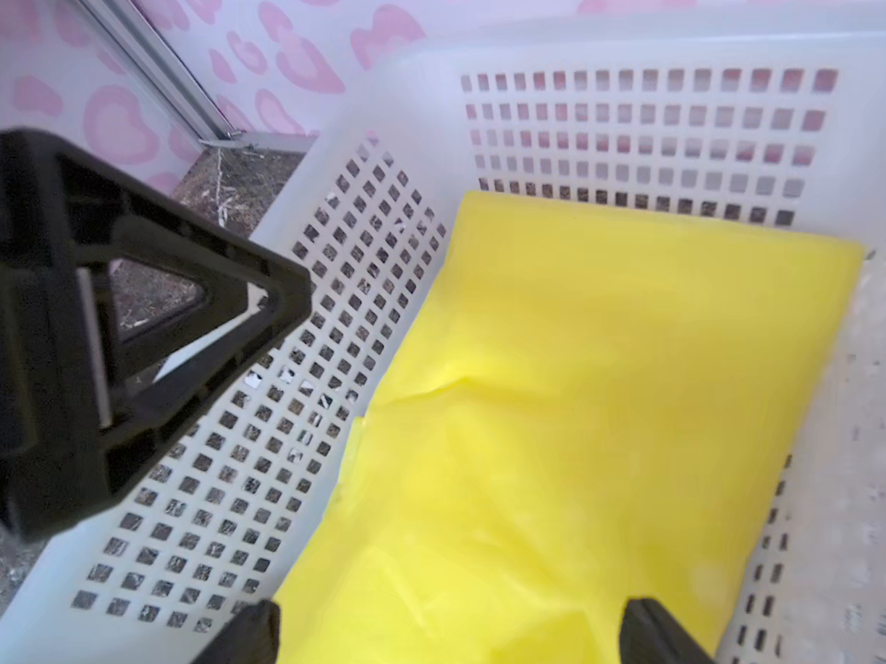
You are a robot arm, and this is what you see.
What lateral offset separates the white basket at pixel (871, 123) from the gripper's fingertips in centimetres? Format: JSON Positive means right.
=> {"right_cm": 15.8}
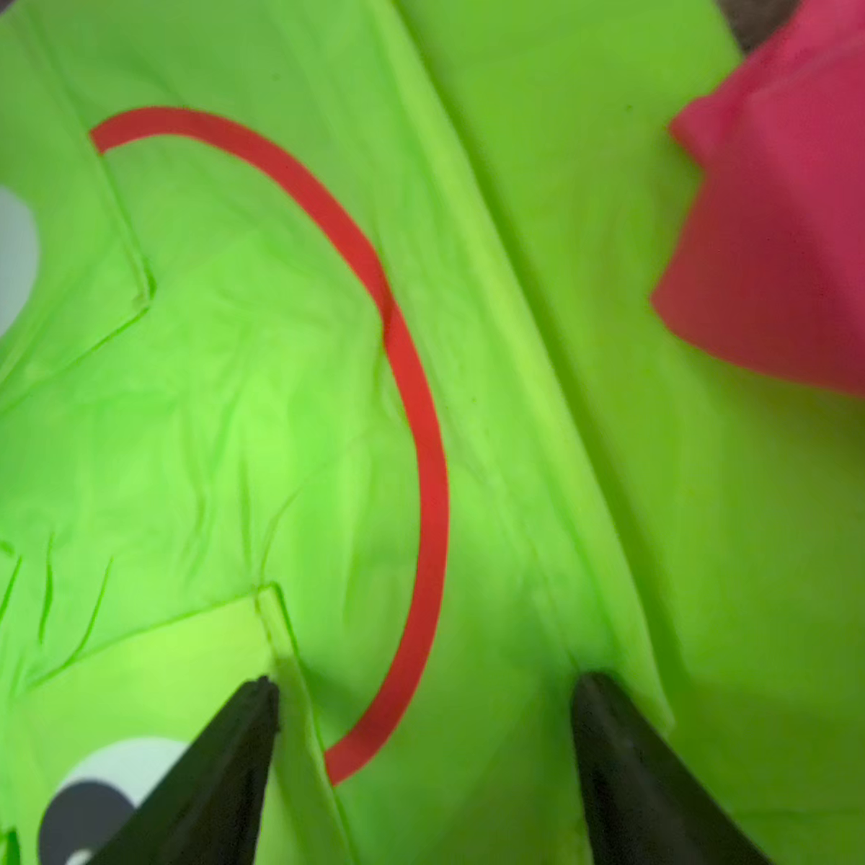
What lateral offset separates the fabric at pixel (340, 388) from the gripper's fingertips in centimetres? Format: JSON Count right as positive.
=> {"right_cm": -1.7}
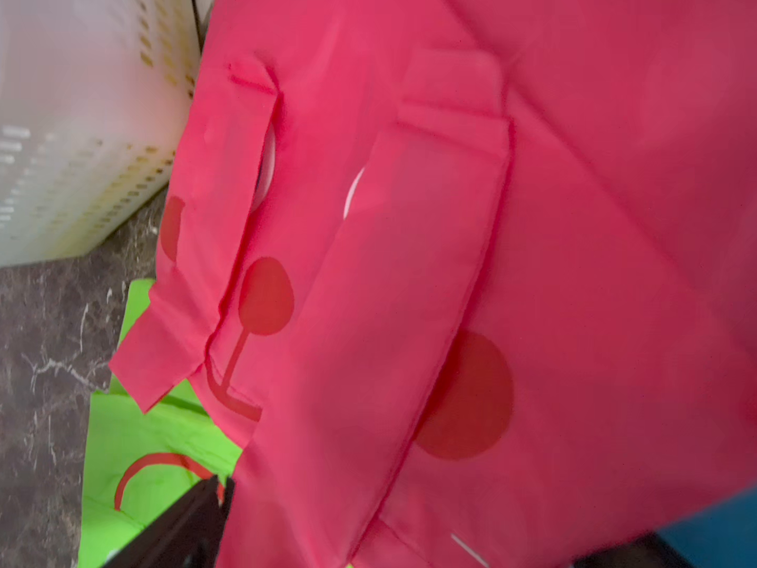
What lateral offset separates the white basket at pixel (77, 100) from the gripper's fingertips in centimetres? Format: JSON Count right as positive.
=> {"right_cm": -14.0}
